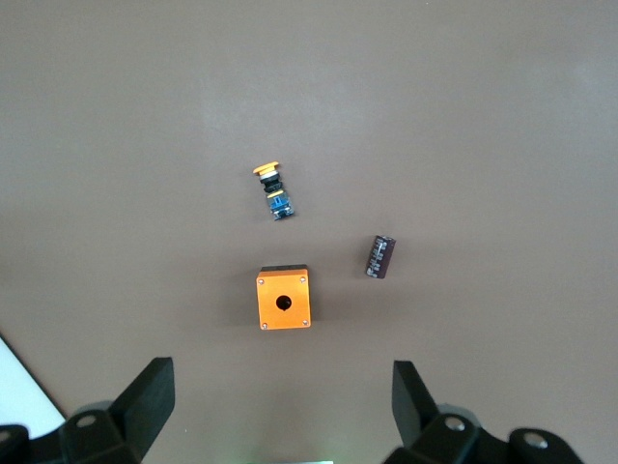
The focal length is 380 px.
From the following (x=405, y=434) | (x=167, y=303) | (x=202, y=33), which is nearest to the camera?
(x=405, y=434)

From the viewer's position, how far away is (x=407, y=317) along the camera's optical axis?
59.7cm

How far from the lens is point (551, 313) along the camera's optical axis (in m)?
0.601

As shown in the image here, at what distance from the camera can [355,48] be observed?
1.728 ft

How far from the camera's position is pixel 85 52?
0.521 metres

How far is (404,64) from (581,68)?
26.0 cm

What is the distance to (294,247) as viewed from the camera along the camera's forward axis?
57.4 cm

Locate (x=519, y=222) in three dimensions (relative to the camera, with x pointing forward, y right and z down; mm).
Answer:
(574, 323, -17)

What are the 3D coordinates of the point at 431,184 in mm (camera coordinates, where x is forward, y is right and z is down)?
(561, 180, -74)

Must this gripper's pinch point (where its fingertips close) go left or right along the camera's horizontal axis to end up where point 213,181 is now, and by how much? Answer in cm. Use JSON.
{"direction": "left", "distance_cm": 13.4}

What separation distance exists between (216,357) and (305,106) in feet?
1.359

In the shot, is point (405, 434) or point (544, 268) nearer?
point (405, 434)

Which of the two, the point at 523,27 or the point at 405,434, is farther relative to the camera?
the point at 523,27

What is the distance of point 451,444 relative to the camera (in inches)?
3.80

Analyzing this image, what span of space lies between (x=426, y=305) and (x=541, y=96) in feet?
1.167

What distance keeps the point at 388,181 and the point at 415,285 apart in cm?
17.0

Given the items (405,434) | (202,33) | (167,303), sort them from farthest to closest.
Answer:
(167,303) → (202,33) → (405,434)

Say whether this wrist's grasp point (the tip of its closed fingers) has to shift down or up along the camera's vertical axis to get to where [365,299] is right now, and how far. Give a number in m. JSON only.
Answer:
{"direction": "down", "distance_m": 0.044}

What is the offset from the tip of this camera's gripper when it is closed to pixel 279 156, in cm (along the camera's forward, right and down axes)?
(38.7, -3.6, -17.4)

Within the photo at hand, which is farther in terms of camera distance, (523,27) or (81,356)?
(81,356)

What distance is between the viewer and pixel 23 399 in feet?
1.901

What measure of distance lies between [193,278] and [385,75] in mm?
417

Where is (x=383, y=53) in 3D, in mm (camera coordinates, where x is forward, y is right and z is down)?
(528, 103, -256)

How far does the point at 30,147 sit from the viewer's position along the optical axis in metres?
0.542

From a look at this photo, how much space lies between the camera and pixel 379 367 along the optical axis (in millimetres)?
611

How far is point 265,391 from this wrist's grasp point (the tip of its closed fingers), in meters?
0.498

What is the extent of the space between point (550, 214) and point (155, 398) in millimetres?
619
